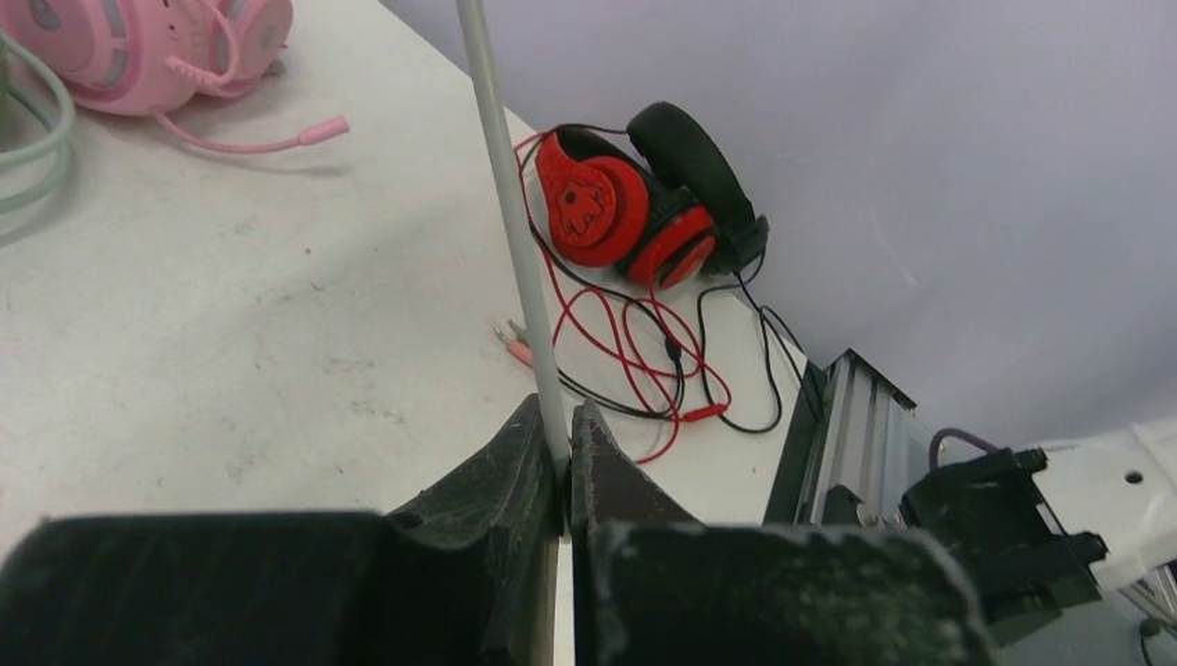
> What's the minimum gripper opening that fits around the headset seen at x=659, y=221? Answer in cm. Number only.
15.1
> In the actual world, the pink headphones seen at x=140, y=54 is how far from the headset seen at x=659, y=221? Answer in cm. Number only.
33.2
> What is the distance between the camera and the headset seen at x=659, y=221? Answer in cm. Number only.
46.2
